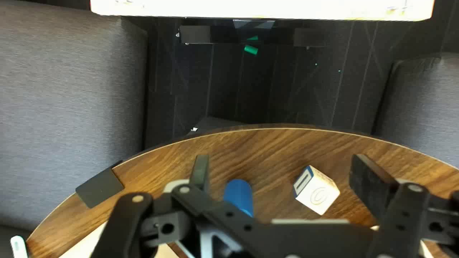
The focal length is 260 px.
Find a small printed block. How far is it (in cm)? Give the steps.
Position in the image: (316, 191)
Edge pixels: (298, 178), (332, 202)
Size in the image = √((332 − 298)² + (202 − 178)²) = 42 px
Physical size ≈ 3.8 cm
Depth = focal length × physical size / size in the image = 260 × 3.8 / 42 = 23.5 cm
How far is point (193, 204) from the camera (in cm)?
10.4
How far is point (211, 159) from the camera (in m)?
0.273
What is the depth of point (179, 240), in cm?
11.4
